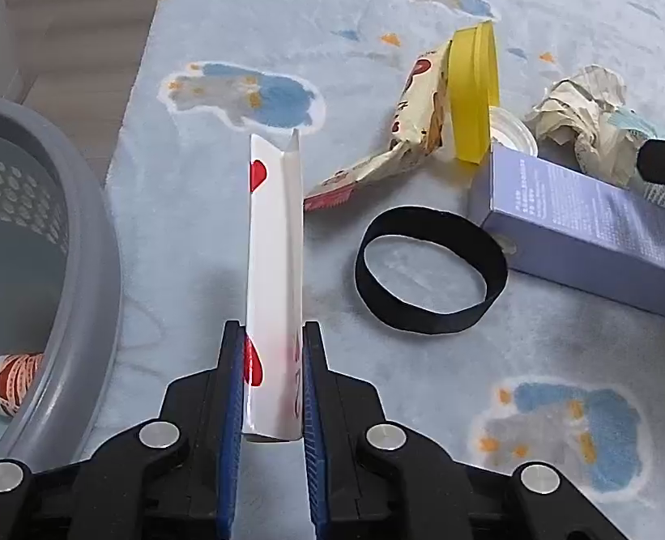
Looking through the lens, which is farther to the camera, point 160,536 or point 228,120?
point 228,120

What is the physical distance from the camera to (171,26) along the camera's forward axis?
0.29 m

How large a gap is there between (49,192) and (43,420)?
0.13m

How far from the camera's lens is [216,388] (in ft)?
0.31

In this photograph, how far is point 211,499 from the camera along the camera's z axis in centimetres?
7.0

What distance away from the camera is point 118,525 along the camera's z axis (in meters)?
0.06

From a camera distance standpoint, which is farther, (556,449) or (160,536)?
(556,449)

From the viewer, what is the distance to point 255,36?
0.29m

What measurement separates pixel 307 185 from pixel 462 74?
3.48 inches

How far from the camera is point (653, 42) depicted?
0.42 meters

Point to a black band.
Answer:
[429,270]

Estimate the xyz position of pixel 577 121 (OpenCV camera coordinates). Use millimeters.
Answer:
(136, -76, 240)

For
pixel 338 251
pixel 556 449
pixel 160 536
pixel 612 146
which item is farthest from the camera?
pixel 612 146

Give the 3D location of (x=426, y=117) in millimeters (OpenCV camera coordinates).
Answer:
(43, -66, 211)

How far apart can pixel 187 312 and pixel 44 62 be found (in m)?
1.10

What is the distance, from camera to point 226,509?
0.07 meters

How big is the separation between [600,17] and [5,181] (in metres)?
0.55

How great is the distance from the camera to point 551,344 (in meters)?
0.20
